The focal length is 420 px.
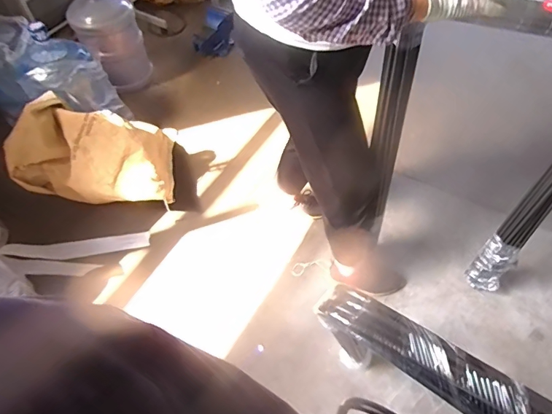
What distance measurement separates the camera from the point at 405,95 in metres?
0.905

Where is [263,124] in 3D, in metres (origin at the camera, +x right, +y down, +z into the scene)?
(-0.047, -0.367, 1.897)

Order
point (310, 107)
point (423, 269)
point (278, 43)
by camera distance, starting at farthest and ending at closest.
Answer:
1. point (423, 269)
2. point (310, 107)
3. point (278, 43)

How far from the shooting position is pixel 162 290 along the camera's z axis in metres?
1.588

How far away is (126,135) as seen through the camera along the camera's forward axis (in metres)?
1.608

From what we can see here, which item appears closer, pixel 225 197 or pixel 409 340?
pixel 409 340

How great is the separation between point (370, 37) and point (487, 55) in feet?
4.274

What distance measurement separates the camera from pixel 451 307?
4.526 ft

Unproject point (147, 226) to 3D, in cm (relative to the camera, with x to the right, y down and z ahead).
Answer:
(-47.4, 7.6, 164.9)

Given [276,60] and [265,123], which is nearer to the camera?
[276,60]

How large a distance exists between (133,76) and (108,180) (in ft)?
2.202

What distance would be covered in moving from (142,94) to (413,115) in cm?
125.0

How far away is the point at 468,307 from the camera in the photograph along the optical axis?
1380 mm

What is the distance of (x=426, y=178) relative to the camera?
5.390ft

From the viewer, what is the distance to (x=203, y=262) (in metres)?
1.632

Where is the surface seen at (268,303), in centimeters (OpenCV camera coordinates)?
(-2.0, 33.6, 145.1)

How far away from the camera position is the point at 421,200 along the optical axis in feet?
5.325

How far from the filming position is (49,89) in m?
1.600

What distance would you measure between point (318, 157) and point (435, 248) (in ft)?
2.482

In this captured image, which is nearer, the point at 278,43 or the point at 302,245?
the point at 278,43

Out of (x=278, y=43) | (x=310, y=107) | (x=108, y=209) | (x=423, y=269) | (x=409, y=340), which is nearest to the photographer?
(x=409, y=340)

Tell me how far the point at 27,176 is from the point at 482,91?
1.778 meters

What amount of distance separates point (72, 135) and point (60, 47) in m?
0.343
